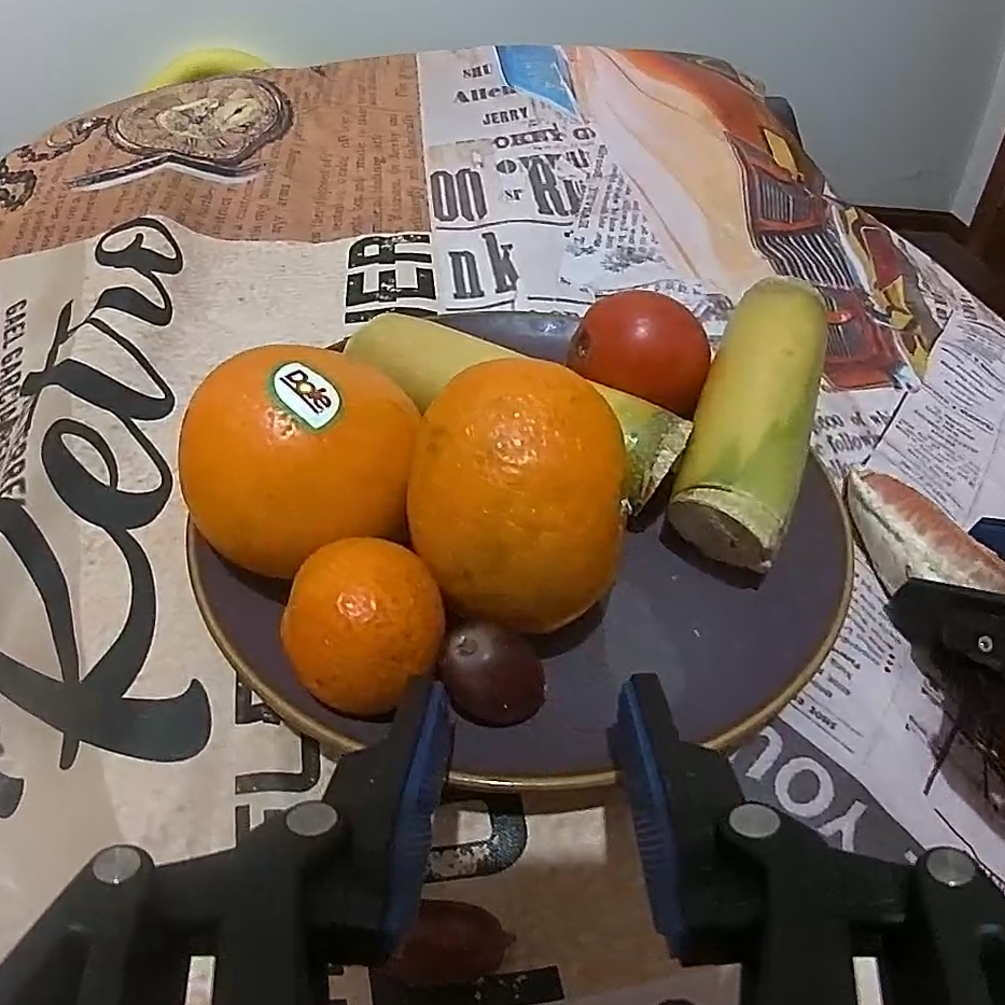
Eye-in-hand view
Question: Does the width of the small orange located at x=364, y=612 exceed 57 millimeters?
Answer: No.

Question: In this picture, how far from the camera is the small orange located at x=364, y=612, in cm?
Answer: 12.4 centimeters.

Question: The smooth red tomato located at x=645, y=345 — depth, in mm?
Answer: 200 millimeters.

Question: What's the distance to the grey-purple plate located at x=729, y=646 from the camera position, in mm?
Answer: 162 millimeters.

